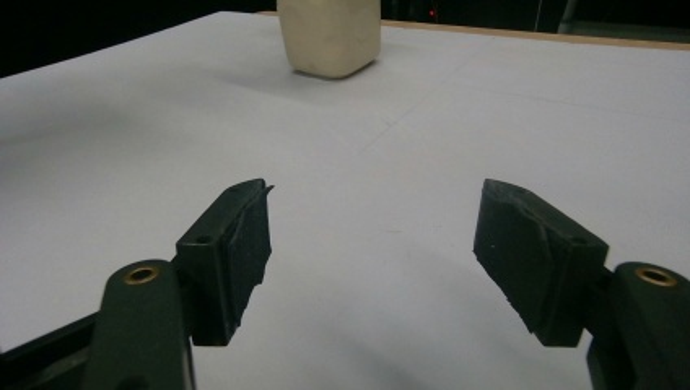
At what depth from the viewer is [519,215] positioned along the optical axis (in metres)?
0.082

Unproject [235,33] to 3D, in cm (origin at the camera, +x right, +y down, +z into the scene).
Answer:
(-16.3, -24.2, 52.6)

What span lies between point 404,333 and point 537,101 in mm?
225

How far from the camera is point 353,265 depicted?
0.548ft

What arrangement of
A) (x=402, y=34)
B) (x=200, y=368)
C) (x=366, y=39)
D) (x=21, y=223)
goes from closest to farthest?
(x=200, y=368) < (x=21, y=223) < (x=366, y=39) < (x=402, y=34)

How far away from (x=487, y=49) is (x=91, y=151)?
0.386 m

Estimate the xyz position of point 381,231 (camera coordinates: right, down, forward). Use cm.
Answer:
(1.9, 1.9, 18.2)

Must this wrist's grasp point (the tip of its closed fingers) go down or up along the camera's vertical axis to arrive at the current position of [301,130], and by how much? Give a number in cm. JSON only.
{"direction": "up", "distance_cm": 5.6}

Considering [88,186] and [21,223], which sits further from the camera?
[88,186]

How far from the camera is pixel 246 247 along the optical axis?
83mm

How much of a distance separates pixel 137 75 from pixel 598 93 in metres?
0.470

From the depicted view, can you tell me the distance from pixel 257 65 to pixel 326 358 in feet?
1.152

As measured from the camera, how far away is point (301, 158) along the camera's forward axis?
0.797 ft

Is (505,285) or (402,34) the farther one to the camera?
(402,34)

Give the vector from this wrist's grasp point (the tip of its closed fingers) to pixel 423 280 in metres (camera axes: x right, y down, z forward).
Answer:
(0.026, 0.031, 0.045)

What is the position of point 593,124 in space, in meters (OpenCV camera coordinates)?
(0.171, -0.048, 0.241)

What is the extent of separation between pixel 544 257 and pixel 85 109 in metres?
0.417

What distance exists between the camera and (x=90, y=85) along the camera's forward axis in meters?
0.404

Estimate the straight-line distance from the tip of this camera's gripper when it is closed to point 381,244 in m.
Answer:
0.066

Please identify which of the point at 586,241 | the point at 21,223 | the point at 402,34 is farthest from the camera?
the point at 402,34

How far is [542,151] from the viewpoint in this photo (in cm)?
22.2

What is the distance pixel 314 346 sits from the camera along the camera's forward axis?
0.138 metres

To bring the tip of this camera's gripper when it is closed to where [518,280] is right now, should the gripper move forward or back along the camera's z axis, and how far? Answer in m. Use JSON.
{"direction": "back", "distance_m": 0.029}

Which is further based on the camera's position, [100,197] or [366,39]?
[366,39]

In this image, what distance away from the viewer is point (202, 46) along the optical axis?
48.6 cm

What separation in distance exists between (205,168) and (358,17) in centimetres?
19.5

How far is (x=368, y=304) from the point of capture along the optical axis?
5.93 inches
